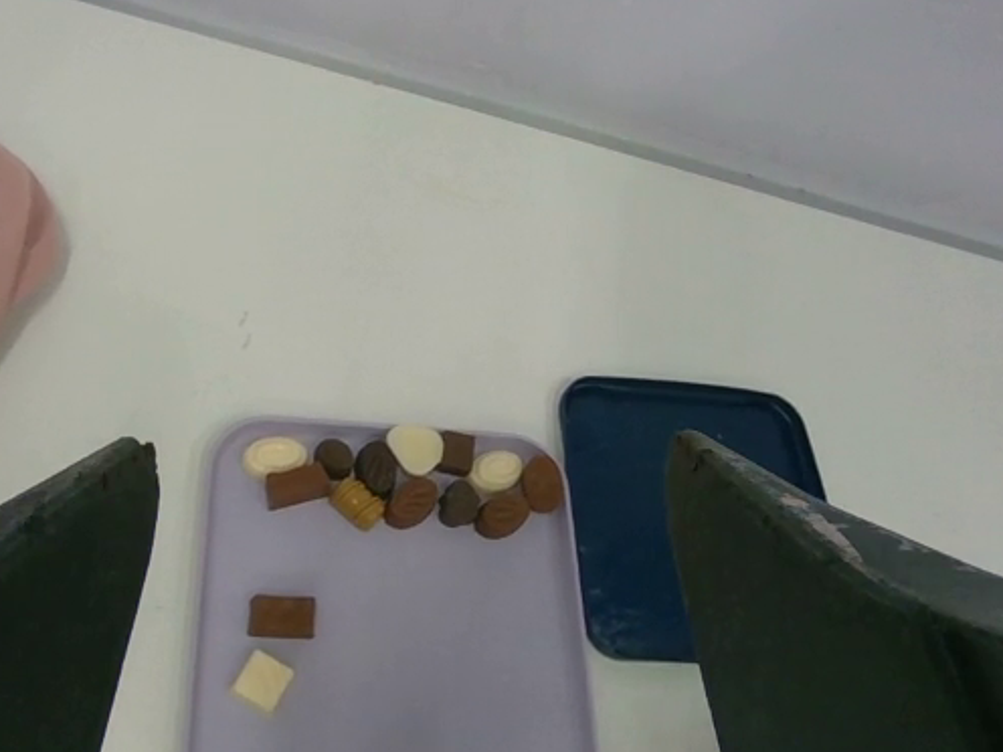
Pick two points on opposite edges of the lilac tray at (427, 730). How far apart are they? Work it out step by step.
Physical size ≈ 21.8 cm
Edge pixels: (201, 622), (581, 622)
Apparent size = 581 − 201 = 380 px
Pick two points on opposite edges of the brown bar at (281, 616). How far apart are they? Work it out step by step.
Physical size ≈ 3.4 cm
Edge pixels: (249, 616), (314, 616)
Apparent size = 314 − 249 = 65 px
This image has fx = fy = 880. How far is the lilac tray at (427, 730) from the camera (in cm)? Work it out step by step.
Depth = focal length × physical size ÷ apparent size = 880 × 21.8 ÷ 380 = 50.5 cm
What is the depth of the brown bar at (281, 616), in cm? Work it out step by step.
Depth = focal length × physical size ÷ apparent size = 880 × 3.4 ÷ 65 = 46.0 cm
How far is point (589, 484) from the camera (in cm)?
56.3
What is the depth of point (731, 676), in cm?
11.8
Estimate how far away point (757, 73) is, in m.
0.676
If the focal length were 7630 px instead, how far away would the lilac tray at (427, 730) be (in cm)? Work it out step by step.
Depth = focal length × physical size ÷ apparent size = 7630 × 21.8 ÷ 380 = 437.7 cm
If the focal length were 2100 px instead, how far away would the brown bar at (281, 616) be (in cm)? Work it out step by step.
Depth = focal length × physical size ÷ apparent size = 2100 × 3.4 ÷ 65 = 109.8 cm
